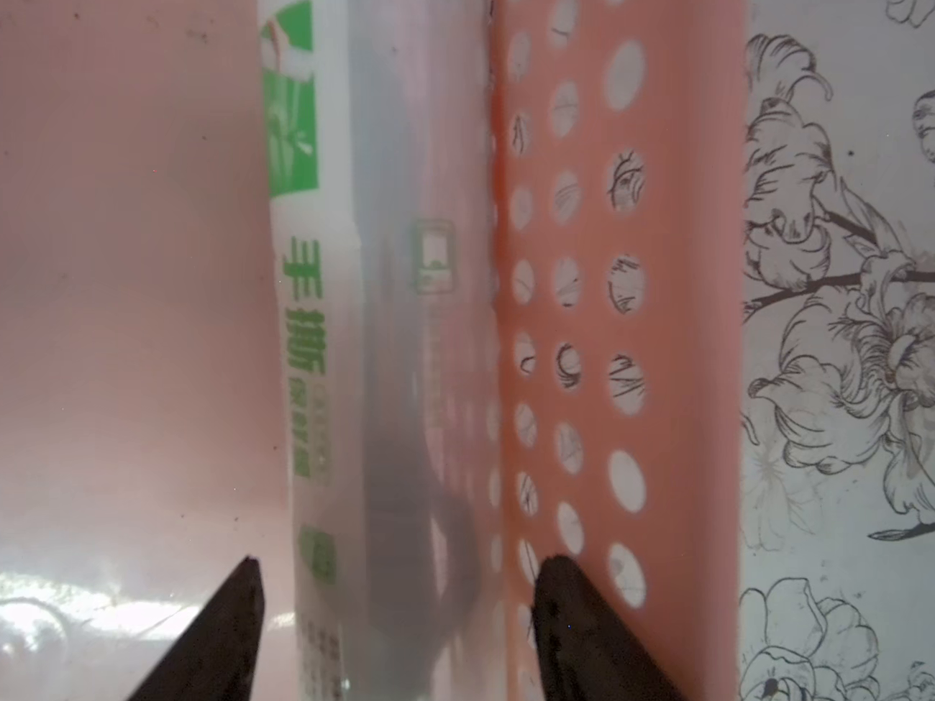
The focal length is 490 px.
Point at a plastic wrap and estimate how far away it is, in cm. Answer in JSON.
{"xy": [384, 337], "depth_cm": 8.7}
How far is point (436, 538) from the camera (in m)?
0.087
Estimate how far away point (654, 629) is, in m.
0.074
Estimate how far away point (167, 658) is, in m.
0.070
